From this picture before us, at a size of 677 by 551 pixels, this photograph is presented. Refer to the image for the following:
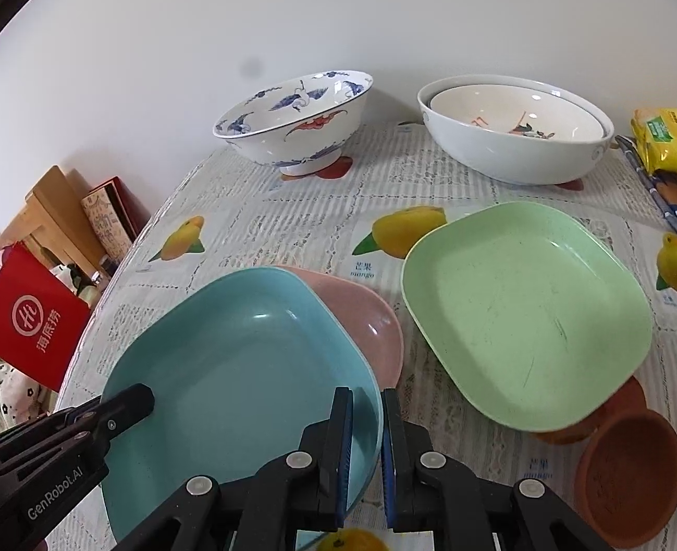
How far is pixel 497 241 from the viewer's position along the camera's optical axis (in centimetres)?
21.5

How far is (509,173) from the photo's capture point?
0.23 m

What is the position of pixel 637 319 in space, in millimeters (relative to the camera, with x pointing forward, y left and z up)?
(132, -182, -19)

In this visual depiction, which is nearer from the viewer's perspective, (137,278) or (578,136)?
(578,136)

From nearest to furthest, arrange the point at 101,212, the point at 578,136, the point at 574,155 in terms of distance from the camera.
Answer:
the point at 574,155 → the point at 578,136 → the point at 101,212

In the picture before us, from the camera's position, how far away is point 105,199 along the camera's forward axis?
571mm

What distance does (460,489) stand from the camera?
0.06m

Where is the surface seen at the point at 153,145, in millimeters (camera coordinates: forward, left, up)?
(513, 359, 260)

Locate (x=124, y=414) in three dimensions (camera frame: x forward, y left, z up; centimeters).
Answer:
(12.9, 11.4, -6.7)

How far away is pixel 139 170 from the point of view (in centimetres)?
56.3

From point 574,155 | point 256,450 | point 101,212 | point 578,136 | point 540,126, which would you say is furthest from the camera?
point 101,212

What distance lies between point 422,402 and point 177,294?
0.752 ft

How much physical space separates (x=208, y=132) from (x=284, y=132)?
0.30 meters

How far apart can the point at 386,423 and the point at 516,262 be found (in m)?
0.17

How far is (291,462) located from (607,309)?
0.702 feet

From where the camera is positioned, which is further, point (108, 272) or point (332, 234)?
point (108, 272)

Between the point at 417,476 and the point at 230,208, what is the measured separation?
32.7 centimetres

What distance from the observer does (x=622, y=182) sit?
0.767 feet

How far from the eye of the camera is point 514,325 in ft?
0.57

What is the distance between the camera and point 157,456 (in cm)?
13.3

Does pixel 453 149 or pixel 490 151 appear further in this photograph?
pixel 453 149

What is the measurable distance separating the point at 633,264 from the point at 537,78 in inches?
10.64

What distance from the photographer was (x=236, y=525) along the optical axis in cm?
5.7
